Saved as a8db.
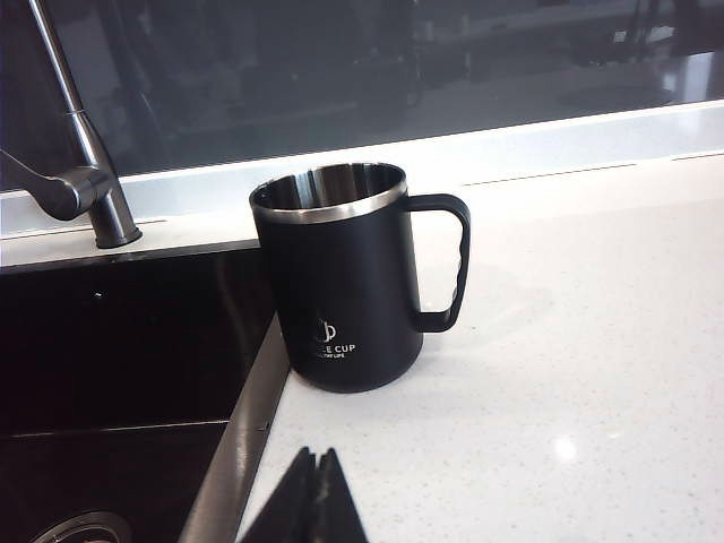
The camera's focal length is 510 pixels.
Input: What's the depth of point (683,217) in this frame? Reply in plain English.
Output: Seen from the camera, point (683,217) lies at a depth of 438 millimetres.
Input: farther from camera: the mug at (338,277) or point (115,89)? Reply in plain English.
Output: Of the mug at (338,277) and point (115,89), the one farther from the camera is point (115,89).
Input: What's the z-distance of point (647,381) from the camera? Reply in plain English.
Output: In this image, the depth of point (647,381) is roughly 264 millimetres.
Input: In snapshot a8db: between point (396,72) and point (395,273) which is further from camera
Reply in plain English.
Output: Between point (396,72) and point (395,273), the object deeper in the scene is point (396,72).
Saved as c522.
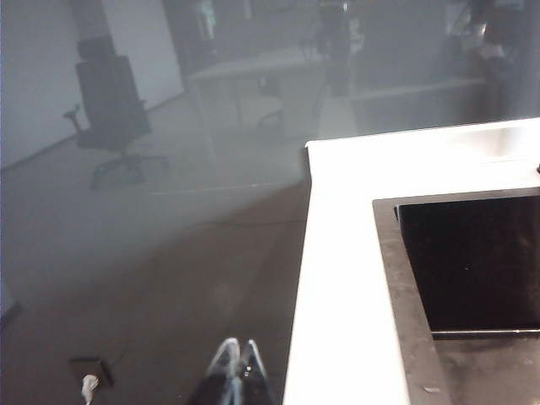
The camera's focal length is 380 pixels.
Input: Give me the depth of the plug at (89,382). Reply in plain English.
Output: The distance between the lens and the plug at (89,382) is 916 millimetres.
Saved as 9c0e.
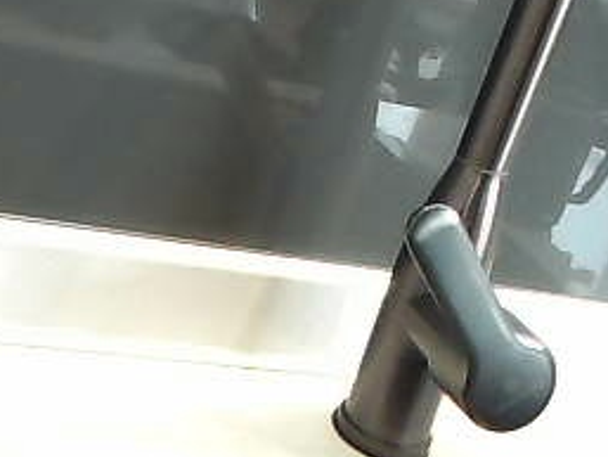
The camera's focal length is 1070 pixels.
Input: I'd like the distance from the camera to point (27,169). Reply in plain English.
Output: The camera depth at point (27,169) is 487 millimetres.
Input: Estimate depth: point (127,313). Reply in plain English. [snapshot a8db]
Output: Measured from the camera, point (127,313) is 517 millimetres away.
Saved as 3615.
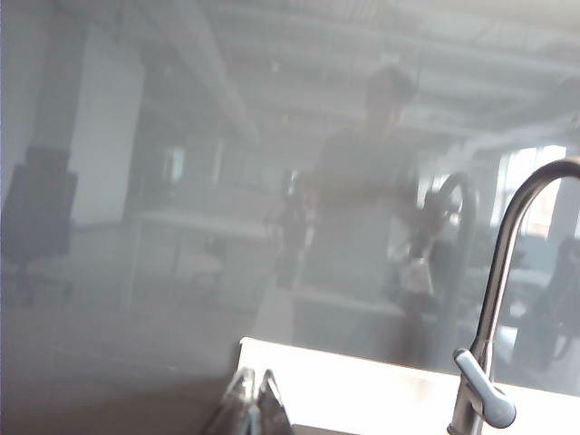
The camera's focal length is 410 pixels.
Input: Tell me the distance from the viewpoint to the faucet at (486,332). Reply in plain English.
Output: The faucet at (486,332) sits 567 millimetres from the camera.
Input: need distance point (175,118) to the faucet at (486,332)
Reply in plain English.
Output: The straight-line distance between point (175,118) and the faucet at (486,332) is 544 millimetres.
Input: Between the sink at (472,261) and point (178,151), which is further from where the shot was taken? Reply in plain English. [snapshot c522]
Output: Seen from the camera, of point (178,151) and the sink at (472,261) the further one is point (178,151).
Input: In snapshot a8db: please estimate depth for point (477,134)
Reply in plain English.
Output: The camera is separated from point (477,134) by 585 millimetres.
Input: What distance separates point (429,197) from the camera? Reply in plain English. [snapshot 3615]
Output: The camera depth at point (429,197) is 641 millimetres.
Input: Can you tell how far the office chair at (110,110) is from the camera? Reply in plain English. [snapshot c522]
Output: Along the camera's viewing axis, the office chair at (110,110) is 631 millimetres out.
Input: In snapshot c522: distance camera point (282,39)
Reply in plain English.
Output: The camera depth at point (282,39) is 554 millimetres.
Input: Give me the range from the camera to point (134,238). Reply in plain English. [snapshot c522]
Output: The camera depth at point (134,238) is 734 millimetres.
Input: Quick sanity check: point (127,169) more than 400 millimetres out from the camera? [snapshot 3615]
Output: yes
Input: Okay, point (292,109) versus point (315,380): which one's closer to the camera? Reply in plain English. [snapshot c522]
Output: Looking at point (292,109) and point (315,380), what sits nearer the lens is point (315,380).
